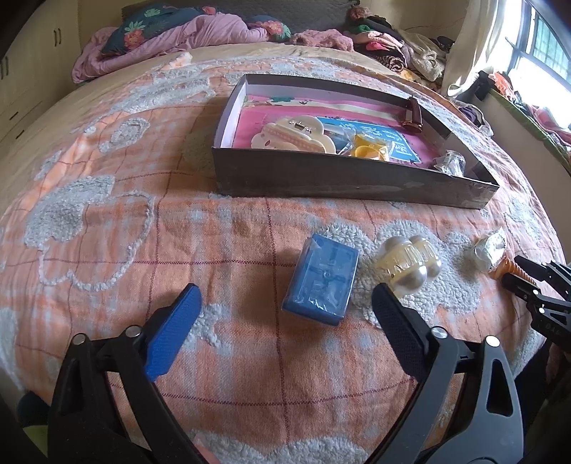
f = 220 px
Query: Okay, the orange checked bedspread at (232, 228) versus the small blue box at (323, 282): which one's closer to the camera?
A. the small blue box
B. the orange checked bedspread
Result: A
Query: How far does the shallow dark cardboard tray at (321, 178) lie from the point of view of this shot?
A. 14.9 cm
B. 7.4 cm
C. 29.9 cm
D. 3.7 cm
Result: A
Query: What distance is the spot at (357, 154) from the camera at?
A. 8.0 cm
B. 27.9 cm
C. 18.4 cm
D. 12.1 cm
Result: C
